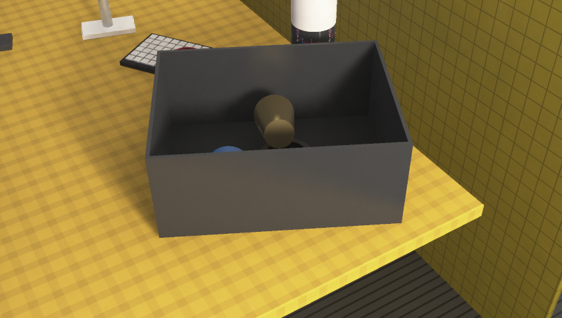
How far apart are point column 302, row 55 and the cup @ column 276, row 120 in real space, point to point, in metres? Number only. 0.17
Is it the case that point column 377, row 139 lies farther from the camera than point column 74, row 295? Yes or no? yes
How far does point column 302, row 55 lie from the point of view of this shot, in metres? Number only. 1.27
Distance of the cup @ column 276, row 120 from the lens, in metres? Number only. 1.16
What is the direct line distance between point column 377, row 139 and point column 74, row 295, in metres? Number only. 0.60
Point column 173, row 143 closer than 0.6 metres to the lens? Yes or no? no
